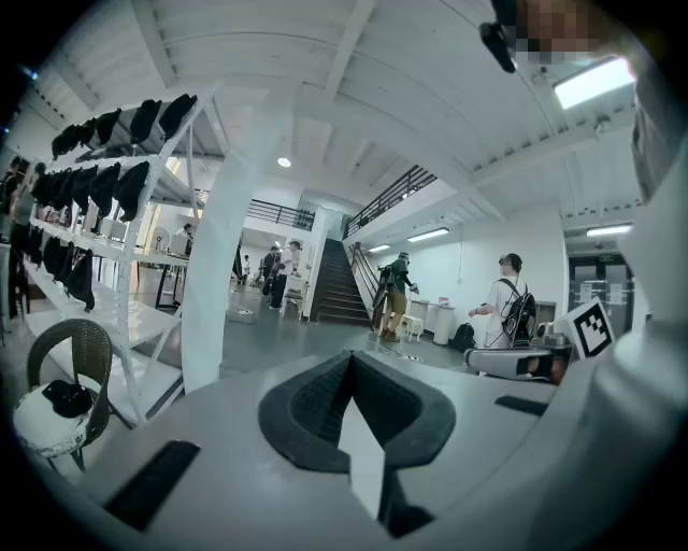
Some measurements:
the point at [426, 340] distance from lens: 2848 mm.
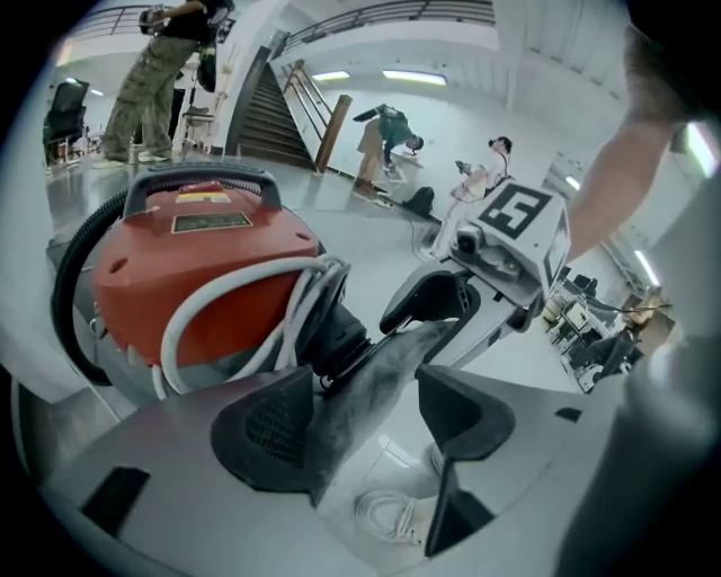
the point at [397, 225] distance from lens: 1306 mm.
